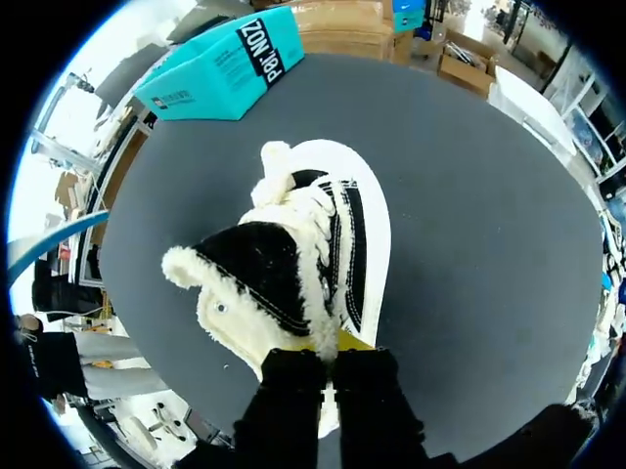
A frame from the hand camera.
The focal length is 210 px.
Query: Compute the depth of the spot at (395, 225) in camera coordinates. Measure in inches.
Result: About 7.9 inches.
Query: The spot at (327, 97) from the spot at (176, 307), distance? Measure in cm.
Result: About 38.0 centimeters.
